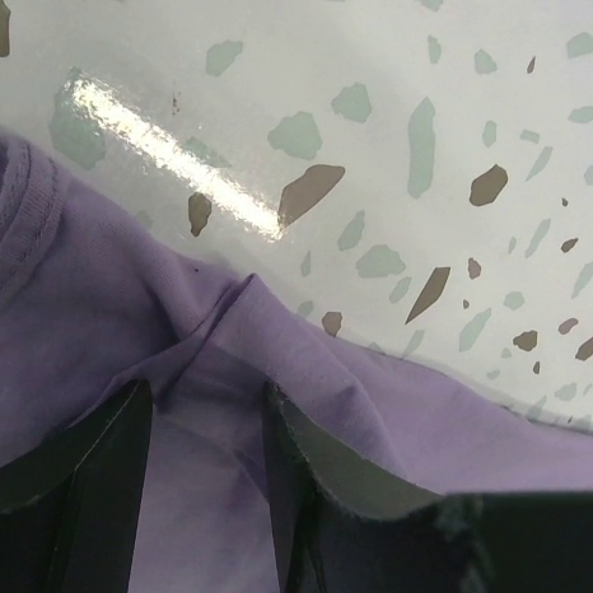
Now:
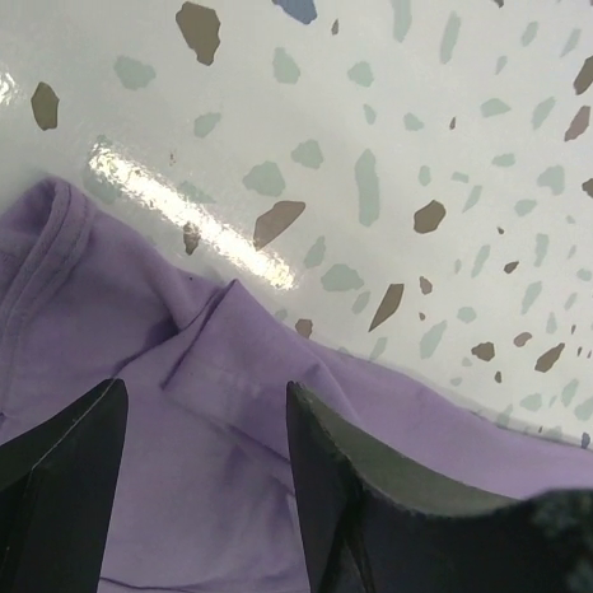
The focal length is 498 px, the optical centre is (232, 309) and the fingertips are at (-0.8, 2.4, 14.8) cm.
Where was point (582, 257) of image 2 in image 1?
out of view
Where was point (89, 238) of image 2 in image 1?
[60, 222]
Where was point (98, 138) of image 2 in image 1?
[71, 73]
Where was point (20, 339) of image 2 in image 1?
out of view
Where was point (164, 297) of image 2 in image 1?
[161, 297]
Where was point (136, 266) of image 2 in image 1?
[125, 258]
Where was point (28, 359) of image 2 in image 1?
out of view
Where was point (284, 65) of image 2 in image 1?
out of view
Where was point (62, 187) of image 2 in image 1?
[18, 150]
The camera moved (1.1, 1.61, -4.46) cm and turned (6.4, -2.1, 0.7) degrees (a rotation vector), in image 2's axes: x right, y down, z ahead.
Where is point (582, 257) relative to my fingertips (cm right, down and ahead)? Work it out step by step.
Match in image 1: out of view, so can't triangulate
Depth by eye: about 28.2 cm
Right of the camera: about 20.1 cm
Down from the camera: about -3.0 cm
Offset = (right, down, depth) - fingertips = (20.1, -3.0, 28.2) - (-0.8, 2.4, 14.8) = (20.9, -5.4, 13.4) cm
Between the fingers? no
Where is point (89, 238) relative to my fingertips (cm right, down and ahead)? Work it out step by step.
Match in image 1: (60, 222)
Lens distortion: small
With the camera's turn undone = (60, 222) rotated by (-6.4, 2.1, -0.7) degrees = (82, 281)
Parallax in y = 281 - 238 = 43 px
Pixels from centre = 281 - 309 = -28 px
Depth = (focal length * move down - pixels from centre * move ahead) / parallax = (498 * 1.61 - (-28) * (-4.46)) / 43 = (801.78 - 124.88) / 43 = 676.9 / 43 = 15.7 cm
Right of the camera = (x - centre x) * depth / focal length = (89 - 232) * 15.7 / 498 = -4.5 cm
Down from the camera = (y - centre y) * depth / focal length = (238 - 309) * 15.7 / 498 = -2.2 cm
Offset = (right, down, depth) - fingertips = (-4.5, -2.2, 15.7) - (-0.8, 2.4, 14.8) = (-3.7, -4.6, 0.9) cm
Between the fingers? no
